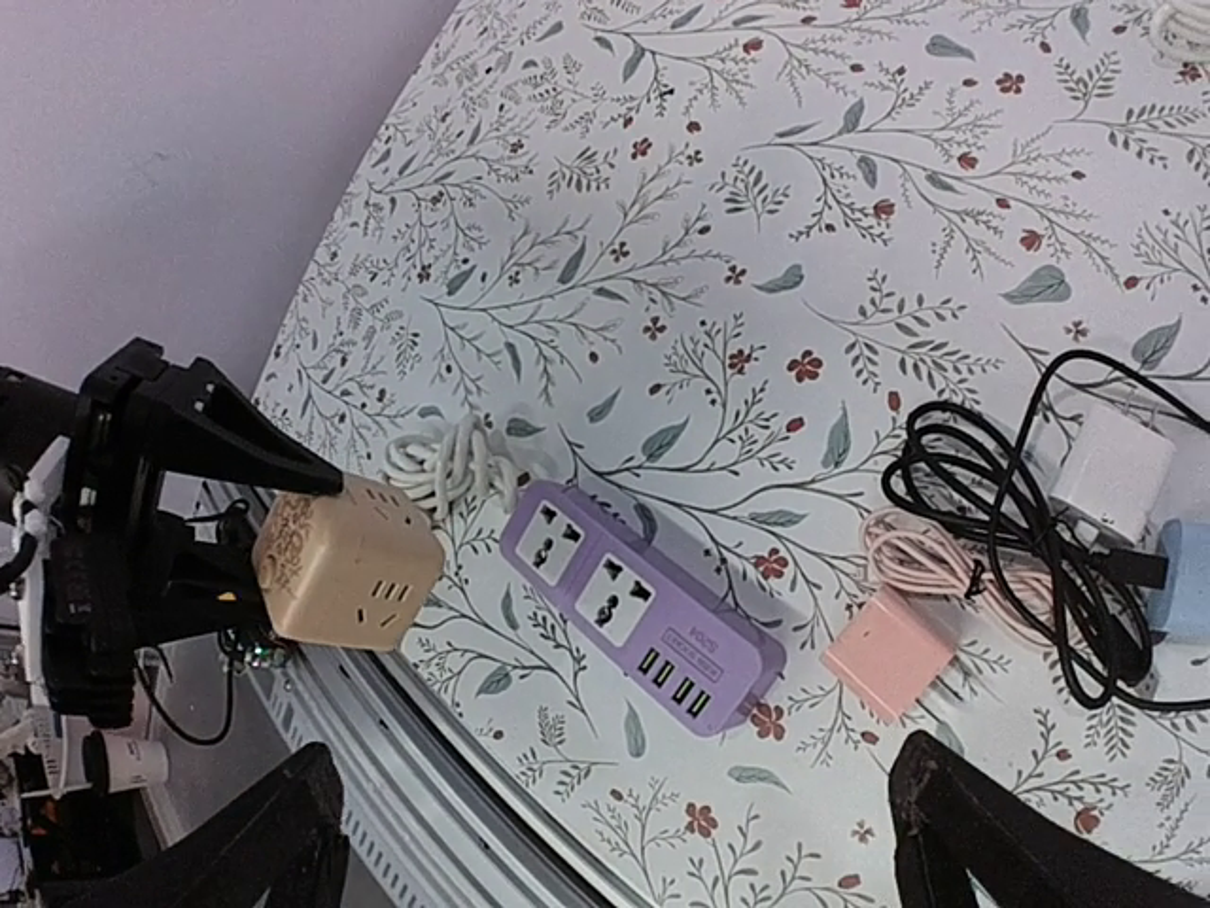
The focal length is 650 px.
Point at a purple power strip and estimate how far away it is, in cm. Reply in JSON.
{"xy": [691, 651], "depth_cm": 27.1}
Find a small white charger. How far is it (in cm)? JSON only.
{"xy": [1120, 462], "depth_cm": 18.9}
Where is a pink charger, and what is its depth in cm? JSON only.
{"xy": [889, 653], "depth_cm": 22.8}
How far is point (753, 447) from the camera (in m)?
0.309
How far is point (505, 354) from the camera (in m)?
0.420
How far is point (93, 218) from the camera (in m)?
0.478
